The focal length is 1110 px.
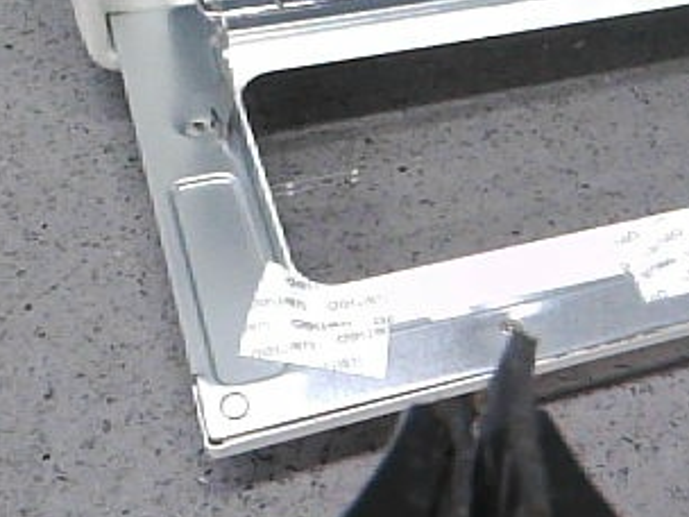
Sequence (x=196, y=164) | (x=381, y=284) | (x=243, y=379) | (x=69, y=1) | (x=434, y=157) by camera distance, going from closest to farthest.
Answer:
(x=243, y=379) → (x=381, y=284) → (x=196, y=164) → (x=434, y=157) → (x=69, y=1)

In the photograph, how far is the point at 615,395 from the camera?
323 mm

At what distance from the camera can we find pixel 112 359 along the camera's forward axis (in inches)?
13.18

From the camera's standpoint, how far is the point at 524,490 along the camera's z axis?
9.8 centimetres

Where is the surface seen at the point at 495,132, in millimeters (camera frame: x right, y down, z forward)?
(54, -45, 396)

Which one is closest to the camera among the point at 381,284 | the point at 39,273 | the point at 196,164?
the point at 381,284

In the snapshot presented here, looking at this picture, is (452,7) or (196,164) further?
(452,7)

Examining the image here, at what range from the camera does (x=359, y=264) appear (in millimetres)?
357

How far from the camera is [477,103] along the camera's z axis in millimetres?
405

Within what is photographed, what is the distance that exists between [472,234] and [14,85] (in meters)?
0.173

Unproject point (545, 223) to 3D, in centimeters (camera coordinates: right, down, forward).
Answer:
(6.7, -1.2, 36.7)

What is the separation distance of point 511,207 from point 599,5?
0.080m

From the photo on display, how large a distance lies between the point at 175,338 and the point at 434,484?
0.244 meters

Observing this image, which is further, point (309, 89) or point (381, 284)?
point (309, 89)

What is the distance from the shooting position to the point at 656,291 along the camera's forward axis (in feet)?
0.995

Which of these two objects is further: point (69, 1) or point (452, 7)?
point (69, 1)

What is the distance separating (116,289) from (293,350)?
8.4 cm

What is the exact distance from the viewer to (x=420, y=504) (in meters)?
0.098

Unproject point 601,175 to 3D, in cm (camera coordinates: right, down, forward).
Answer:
(9.0, -2.9, 38.1)

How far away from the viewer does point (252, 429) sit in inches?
10.98

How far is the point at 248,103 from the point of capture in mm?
406

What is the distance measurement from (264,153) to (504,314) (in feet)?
0.413

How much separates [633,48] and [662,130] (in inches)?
1.84
